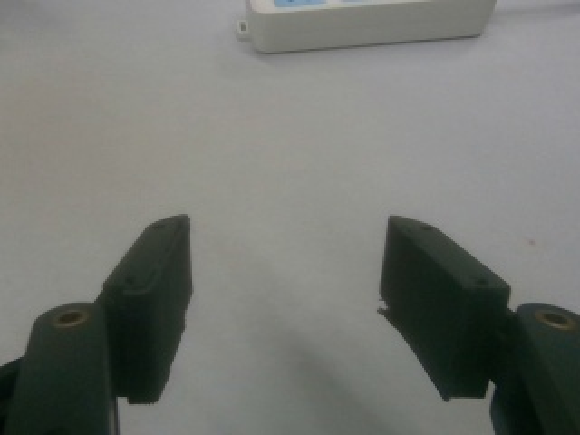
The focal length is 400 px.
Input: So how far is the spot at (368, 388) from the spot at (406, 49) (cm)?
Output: About 23.2 cm.
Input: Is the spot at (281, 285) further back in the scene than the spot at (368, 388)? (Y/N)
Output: Y
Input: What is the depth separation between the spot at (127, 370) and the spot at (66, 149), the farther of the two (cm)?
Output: Roughly 13.5 cm.
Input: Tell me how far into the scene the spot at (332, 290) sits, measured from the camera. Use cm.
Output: 15.9 cm, roughly.
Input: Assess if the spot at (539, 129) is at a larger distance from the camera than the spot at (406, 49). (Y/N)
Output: N
